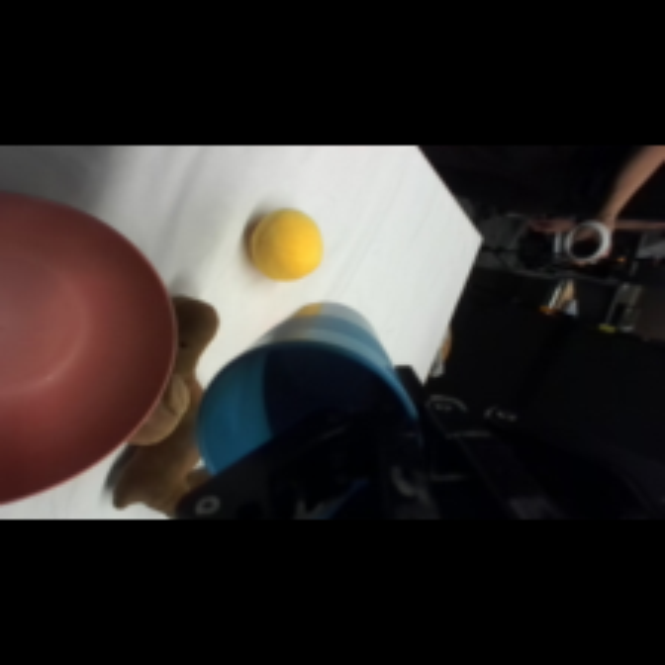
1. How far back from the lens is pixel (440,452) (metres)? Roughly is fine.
Roughly 0.10 m.
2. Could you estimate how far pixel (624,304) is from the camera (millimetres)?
I'd say 3401 mm.
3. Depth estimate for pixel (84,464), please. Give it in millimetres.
233 mm.
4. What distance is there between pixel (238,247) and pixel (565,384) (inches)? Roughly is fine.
53 in
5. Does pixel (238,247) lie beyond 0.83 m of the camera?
no
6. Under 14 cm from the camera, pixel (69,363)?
no
